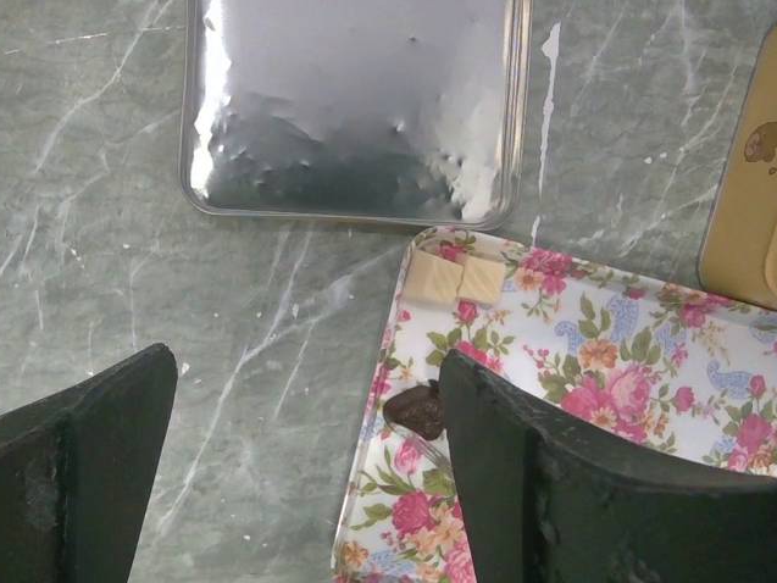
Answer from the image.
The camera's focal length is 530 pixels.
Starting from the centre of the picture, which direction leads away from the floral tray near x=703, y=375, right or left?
Left
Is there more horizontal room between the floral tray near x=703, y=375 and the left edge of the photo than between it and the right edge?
Yes
